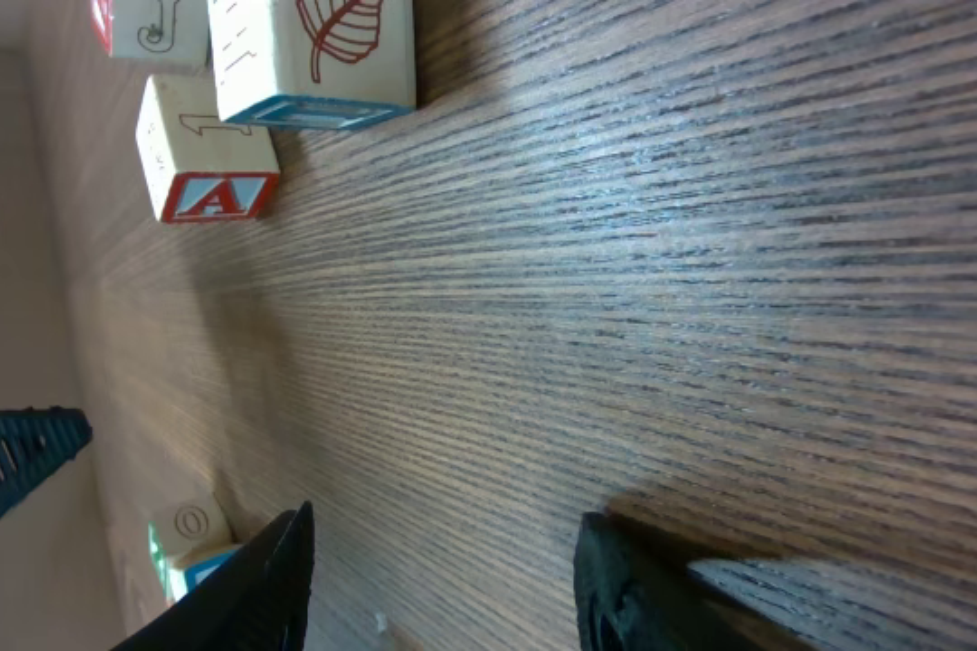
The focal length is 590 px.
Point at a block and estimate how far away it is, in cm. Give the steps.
Position in the image: (208, 156)
Endpoints: (203, 78), (210, 221)
Span in the image = sqrt((210 - 203)^2 + (221 - 78)^2) = 143 px
Real span ≈ 4.0 cm
Distance = focal length * real span / span in the image = 590 * 4.0 / 143 = 16.5 cm
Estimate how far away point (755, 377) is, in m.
0.07
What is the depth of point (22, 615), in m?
0.66
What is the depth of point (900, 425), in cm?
6.0
